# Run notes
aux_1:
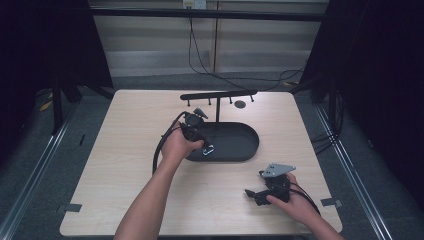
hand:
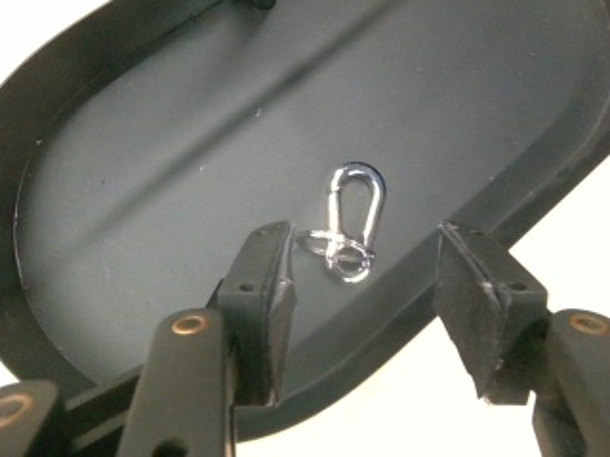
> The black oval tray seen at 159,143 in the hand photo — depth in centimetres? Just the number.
16.6
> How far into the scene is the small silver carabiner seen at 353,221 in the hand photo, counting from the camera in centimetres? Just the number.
16.9
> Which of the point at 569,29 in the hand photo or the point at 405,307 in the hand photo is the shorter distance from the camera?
point at 405,307 in the hand photo
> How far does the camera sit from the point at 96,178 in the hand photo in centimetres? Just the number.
16.2
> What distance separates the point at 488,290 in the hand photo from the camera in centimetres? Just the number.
7.5
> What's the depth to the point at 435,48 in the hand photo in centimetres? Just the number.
18.4
